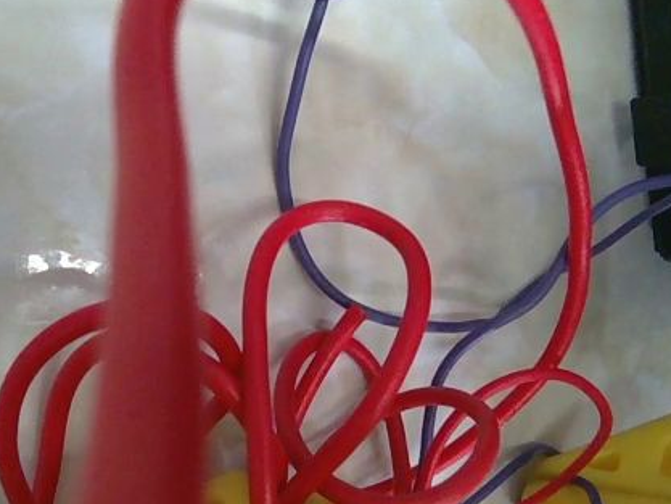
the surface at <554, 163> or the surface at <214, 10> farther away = surface at <554, 163>
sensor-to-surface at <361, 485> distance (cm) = 10.8
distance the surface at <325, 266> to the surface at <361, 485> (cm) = 3.9
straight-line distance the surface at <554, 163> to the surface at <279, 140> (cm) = 6.4
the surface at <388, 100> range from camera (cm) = 10.7
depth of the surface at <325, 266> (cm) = 10.2
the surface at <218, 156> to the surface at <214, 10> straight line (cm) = 2.0
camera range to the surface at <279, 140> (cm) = 9.5
